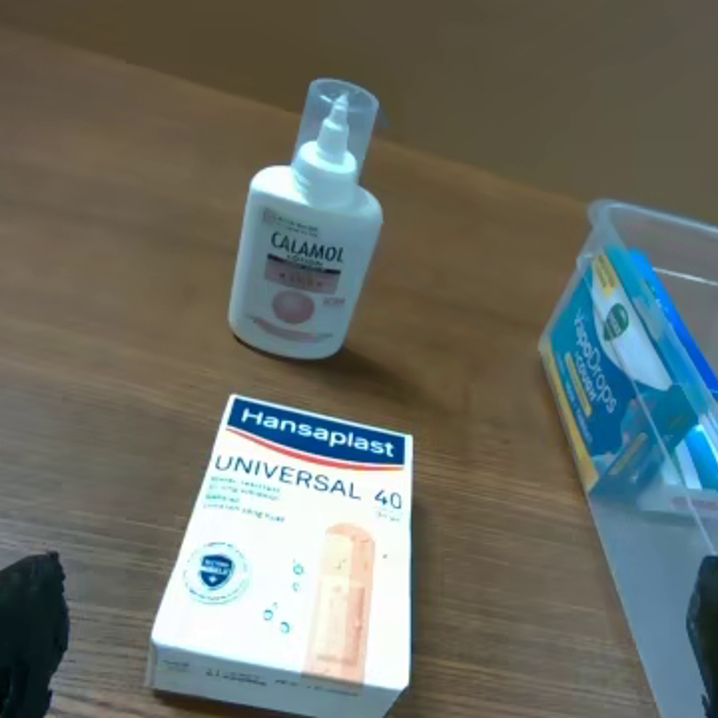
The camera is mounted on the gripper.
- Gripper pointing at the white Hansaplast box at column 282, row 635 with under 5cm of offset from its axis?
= No
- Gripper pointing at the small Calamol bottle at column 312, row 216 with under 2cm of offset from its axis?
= No
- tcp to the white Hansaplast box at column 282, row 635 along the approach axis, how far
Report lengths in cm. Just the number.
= 7.4
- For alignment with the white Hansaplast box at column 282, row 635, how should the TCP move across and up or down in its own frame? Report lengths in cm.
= left 3.1 and down 9.5
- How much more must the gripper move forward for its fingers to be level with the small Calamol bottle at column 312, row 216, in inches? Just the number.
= 8.5
